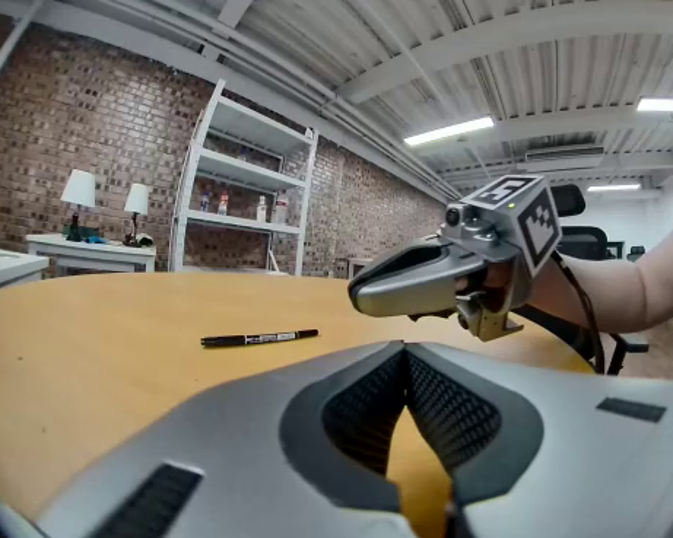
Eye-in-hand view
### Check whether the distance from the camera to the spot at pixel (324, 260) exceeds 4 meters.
no

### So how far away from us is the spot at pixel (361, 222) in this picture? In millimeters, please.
roughly 3199 millimeters

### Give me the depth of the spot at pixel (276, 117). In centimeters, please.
roughly 223.6 centimeters

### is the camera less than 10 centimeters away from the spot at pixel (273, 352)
no

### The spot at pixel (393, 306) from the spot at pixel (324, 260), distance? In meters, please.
roughly 2.721 meters

